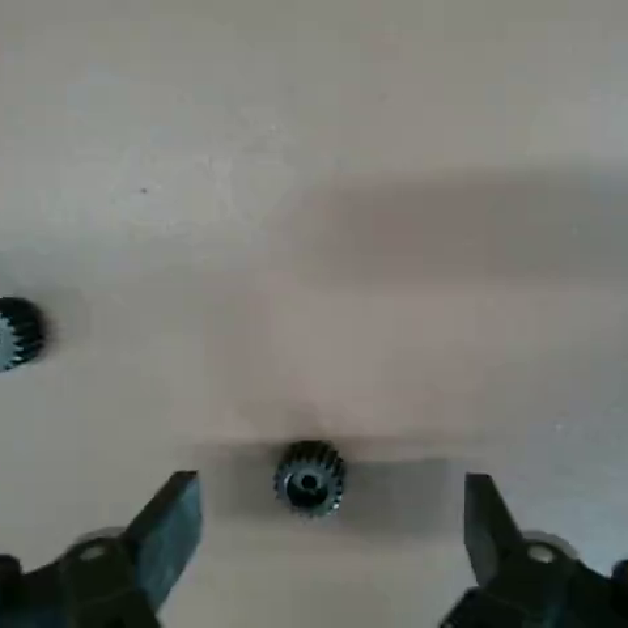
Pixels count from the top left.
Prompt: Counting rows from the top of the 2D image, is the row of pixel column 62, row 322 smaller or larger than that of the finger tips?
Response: smaller

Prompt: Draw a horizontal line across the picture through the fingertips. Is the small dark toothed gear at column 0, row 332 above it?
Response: yes

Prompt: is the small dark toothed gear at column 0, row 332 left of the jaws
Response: yes

